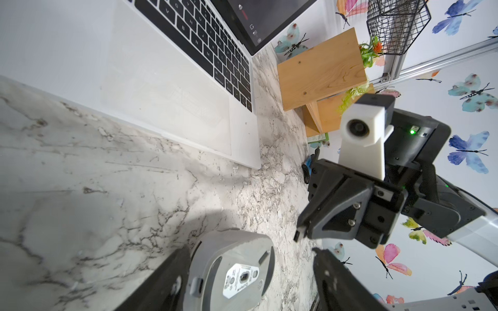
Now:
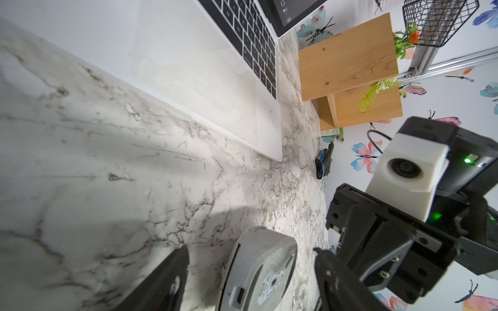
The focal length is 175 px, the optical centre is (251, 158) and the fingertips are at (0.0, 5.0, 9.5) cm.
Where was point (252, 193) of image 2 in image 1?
[229, 199]
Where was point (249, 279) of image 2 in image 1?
[206, 270]
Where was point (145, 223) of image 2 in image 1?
[119, 229]
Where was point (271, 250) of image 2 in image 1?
[233, 245]
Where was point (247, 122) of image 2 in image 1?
[220, 135]
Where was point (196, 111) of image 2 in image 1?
[166, 129]
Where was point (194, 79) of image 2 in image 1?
[164, 102]
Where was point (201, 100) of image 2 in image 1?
[171, 119]
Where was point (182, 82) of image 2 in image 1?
[152, 105]
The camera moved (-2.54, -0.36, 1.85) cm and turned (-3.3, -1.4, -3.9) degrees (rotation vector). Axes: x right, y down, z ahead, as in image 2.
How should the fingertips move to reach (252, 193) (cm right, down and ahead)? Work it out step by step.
Same point in image 1: (229, 199)
Lens distortion: small
With the camera's turn undone = (229, 199) rotated by (3.3, 1.4, 3.9) degrees = (231, 187)
Shift in x = 231 − 252 = -21 px
Pixels from centre = 231 − 251 = -20 px
Depth = (focal length × move right − pixels from centre × move ahead) ÷ shift = (175 × (-2.54) − (-20) × 1.85) ÷ (-21) = (-444.5 − (-37)) ÷ (-21) = -407.5 ÷ (-21) = 19.4 cm
Right of the camera ≈ 0.1 cm
Down from the camera ≈ 3.6 cm
Offset = (right, down, depth) − fingertips = (0.1, 3.6, 19.4) − (0.0, 5.0, 9.5) = (0.1, -1.4, 9.9) cm
Between the fingers? no
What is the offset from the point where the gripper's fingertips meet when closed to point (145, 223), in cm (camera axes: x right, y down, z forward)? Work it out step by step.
Same point in image 1: (119, 229)
Lens distortion: small
With the camera's turn undone = (119, 229) rotated by (3.3, 1.4, 3.9) degrees = (124, 208)
Shift in x = 124 − 145 = -21 px
Pixels from centre = 124 − 251 = -127 px
Depth = (focal length × move right − pixels from centre × move ahead) ÷ shift = (175 × (-2.54) − (-127) × 1.85) ÷ (-21) = (-444.5 − (-234.95)) ÷ (-21) = -209.55 ÷ (-21) = 10.0 cm
Right of the camera ≈ -6.0 cm
Down from the camera ≈ 3.5 cm
Offset = (right, down, depth) − fingertips = (-6.0, 3.5, 10.0) − (0.0, 5.0, 9.5) = (-6.0, -1.5, 0.5) cm
Between the fingers? no
